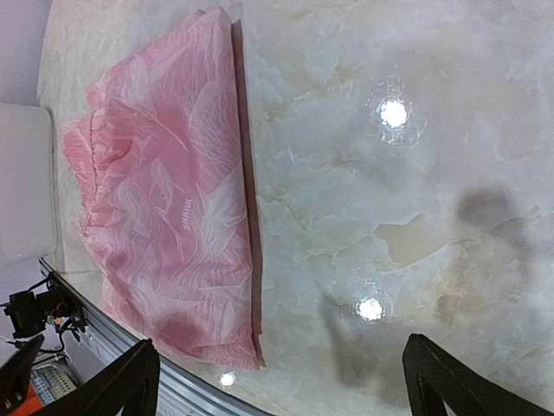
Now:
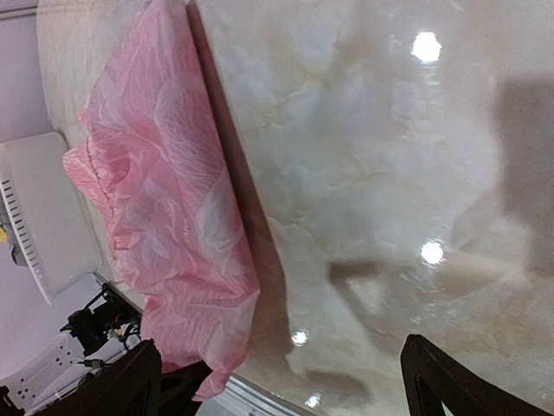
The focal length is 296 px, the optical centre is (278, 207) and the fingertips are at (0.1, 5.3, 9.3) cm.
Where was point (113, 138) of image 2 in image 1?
[126, 117]
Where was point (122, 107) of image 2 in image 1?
[156, 91]
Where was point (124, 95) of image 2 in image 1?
[161, 81]
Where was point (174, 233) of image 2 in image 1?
[165, 214]
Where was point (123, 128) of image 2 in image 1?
[143, 110]
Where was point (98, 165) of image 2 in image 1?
[98, 140]
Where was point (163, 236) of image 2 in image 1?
[149, 217]
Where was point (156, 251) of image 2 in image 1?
[137, 231]
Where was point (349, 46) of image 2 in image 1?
[346, 70]
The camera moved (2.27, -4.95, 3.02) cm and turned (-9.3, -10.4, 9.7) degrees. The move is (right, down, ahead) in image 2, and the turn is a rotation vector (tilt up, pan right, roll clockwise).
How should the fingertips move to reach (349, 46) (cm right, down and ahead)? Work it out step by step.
Match in image 1: (346, 70)
Lens distortion: significant, but it mostly cancels in the depth
Corrected for the turn = (346, 70) rotated by (9.3, 10.4, -9.7) degrees = (383, -20)
Shift in y = -20 - 46 = -66 px
Pixels from centre = -20 - 207 = -227 px
Depth = (focal length * move down - pixels from centre * move ahead) / shift = (296 * (-4.95) - (-227) * 3.02) / (-66) = (-1465.2 - (-685.54)) / (-66) = -779.66 / (-66) = 11.8 cm
Right of the camera ≈ 3.2 cm
Down from the camera ≈ -7.2 cm
Offset = (right, down, depth) - fingertips = (3.2, -7.2, 11.8) - (0.1, 5.3, 9.3) = (3.1, -12.5, 2.5) cm
Would the fingertips close on that exact spot? no
